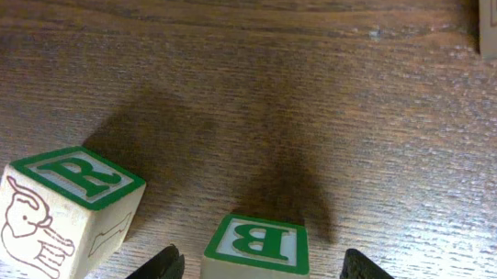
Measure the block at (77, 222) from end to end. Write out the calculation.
Actual size ~ 4.2 cm
Endpoints: (1, 182), (120, 245)
Apparent size = sqrt((120 - 1)**2 + (245 - 182)**2) = 135 px
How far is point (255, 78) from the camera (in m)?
0.097
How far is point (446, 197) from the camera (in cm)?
9.8
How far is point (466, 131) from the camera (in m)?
0.092
